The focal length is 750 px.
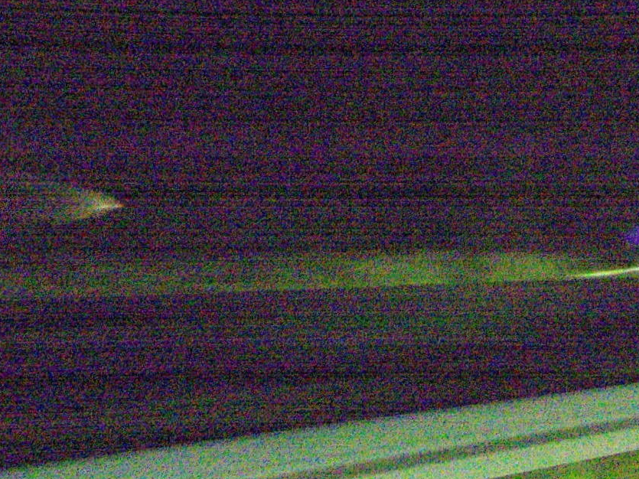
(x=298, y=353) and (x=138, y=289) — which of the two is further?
(x=138, y=289)

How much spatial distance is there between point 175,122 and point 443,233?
11.2m

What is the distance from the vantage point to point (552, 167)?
33.4m

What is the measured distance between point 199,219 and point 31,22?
7.80 m

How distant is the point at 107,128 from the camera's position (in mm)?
25591

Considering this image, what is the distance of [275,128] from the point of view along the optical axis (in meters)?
27.8

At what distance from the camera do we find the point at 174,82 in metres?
28.0

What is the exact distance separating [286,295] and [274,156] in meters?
10.1

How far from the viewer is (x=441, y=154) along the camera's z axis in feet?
103

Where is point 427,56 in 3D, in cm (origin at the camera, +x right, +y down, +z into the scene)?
(418, -678, 2859)

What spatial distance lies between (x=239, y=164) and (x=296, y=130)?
2490 mm

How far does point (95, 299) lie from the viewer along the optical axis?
61.8 feet

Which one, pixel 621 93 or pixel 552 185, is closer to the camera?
pixel 552 185

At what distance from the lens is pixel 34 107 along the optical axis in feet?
83.5

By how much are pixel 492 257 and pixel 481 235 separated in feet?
10.6

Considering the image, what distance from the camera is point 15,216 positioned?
24.6m

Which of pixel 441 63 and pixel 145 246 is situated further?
pixel 441 63

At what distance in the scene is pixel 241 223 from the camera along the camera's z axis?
2725 cm

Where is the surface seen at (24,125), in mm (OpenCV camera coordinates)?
(-8944, -3383, 24518)

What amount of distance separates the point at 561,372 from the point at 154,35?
23367 mm

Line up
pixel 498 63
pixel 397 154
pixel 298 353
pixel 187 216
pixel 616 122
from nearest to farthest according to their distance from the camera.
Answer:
pixel 298 353, pixel 187 216, pixel 397 154, pixel 616 122, pixel 498 63

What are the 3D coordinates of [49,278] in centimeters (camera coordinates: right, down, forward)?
(-709, 98, 2126)

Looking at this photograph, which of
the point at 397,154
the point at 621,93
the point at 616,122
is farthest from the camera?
the point at 621,93
